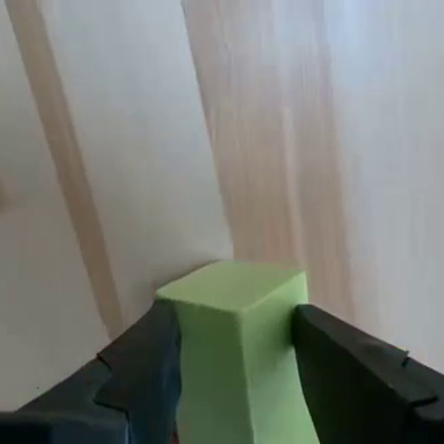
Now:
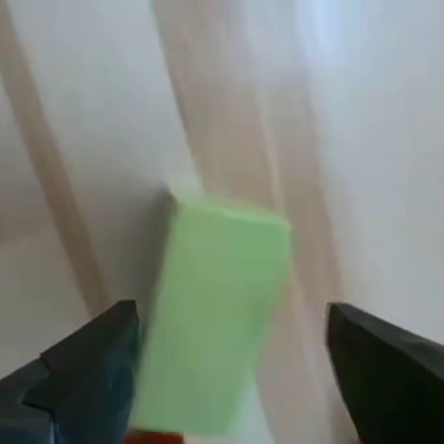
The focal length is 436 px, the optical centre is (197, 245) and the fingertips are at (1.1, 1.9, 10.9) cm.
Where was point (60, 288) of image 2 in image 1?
[64, 261]
